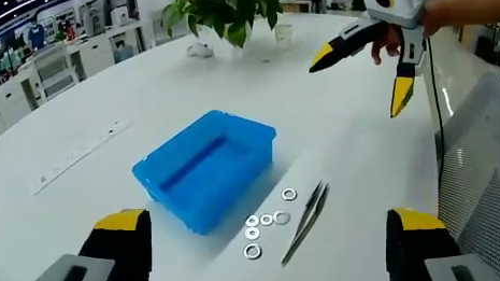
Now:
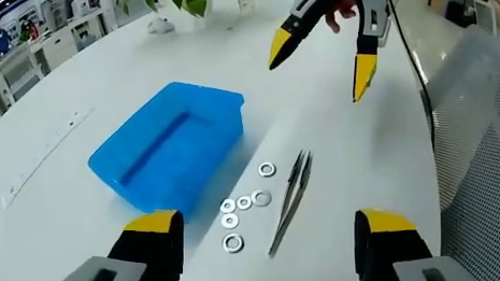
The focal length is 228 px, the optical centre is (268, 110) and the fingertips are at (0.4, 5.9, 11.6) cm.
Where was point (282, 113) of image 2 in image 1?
[308, 149]
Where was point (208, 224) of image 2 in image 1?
[232, 234]
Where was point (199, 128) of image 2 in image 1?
[233, 153]
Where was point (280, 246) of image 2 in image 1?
[292, 257]
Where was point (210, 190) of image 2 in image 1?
[238, 206]
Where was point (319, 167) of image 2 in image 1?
[336, 197]
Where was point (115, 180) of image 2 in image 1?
[156, 187]
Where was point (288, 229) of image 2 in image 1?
[301, 244]
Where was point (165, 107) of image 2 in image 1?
[205, 131]
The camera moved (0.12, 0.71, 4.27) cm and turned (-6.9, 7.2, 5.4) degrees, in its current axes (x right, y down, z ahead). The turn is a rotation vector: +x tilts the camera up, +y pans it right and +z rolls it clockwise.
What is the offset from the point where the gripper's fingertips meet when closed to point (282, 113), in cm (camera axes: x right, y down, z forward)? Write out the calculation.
Same point in image 1: (308, 149)
Lens distortion: small
With the camera's turn undone = (308, 149) rotated by (6.9, -7.2, -5.4) degrees = (281, 118)
Parallax in y = 118 − 113 = 5 px, too small to triangulate
Depth by eye ≈ 31.6 cm
Right of the camera = (x − centre x) × depth ÷ focal length = (282 − 268) × 31.6 ÷ 228 = 1.9 cm
Down from the camera = (y − centre y) × depth ÷ focal length = (113 − 110) × 31.6 ÷ 228 = 0.4 cm
Offset = (right, down, depth) − fingertips = (1.9, 0.4, 31.6) − (0.4, 5.9, 11.6) = (1.5, -5.5, 20.0) cm
If I closed now, would that point be between the fingertips? no
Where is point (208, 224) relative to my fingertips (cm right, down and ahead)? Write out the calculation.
Same point in image 1: (232, 234)
Lens distortion: too large to triangulate
Depth by eye ≈ 19.2 cm
Right of the camera ≈ -5.7 cm
Down from the camera ≈ 10.8 cm
Offset = (right, down, depth) − fingertips = (-5.7, 10.8, 19.2) − (0.4, 5.9, 11.6) = (-6.1, 4.9, 7.6) cm
If I closed now, would that point be between the fingertips? no
